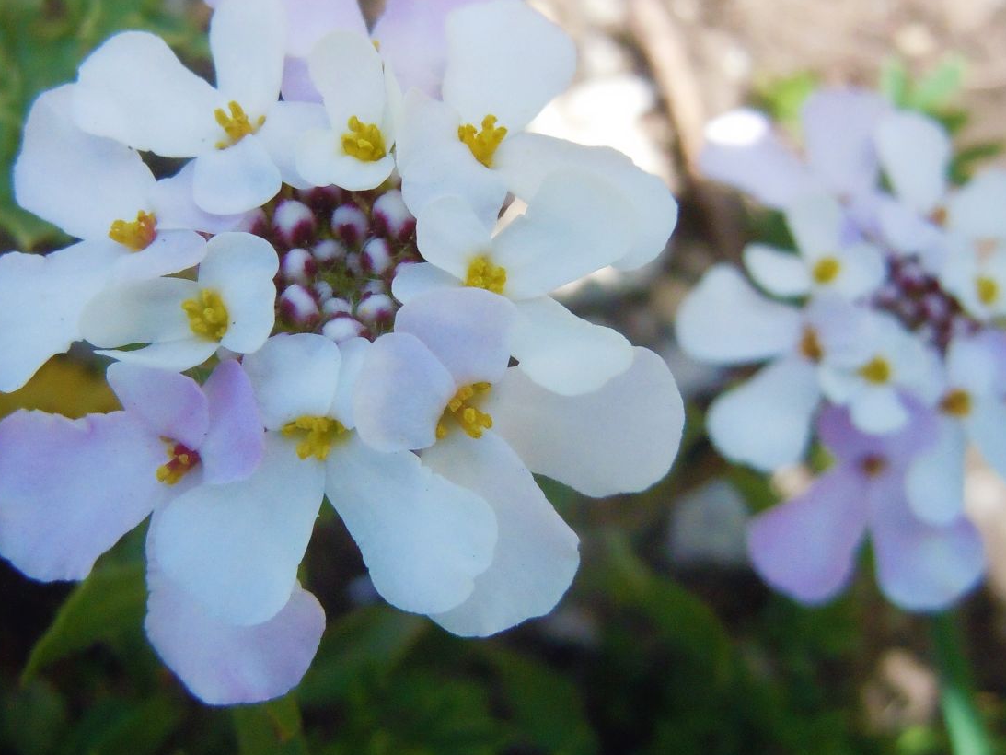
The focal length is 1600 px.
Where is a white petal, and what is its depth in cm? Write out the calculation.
Position in the image: (519, 540)
Opposite edges: (487, 435), (525, 619)
Size in the image = sqrt((525 - 487)^2 + (619 - 435)^2) = 188 px
Physical size ≈ 1.1 cm
Depth = focal length * physical size / size in the image = 1600 * 1.1 / 188 = 9.4 cm
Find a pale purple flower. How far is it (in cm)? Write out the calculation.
Position in the image: (857, 511)
Opposite edges: (758, 514), (981, 549)
Size in the image = sqrt((981 - 758)^2 + (549 - 514)^2) = 226 px
Physical size ≈ 1.8 cm
Depth = focal length * physical size / size in the image = 1600 * 1.8 / 226 = 12.7 cm
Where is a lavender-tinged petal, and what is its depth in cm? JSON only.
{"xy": [67, 487], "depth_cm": 9.6}
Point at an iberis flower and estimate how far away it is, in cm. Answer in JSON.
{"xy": [320, 315], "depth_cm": 9.8}
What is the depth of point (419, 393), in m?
0.09
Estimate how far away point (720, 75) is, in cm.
18.5
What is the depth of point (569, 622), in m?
0.17
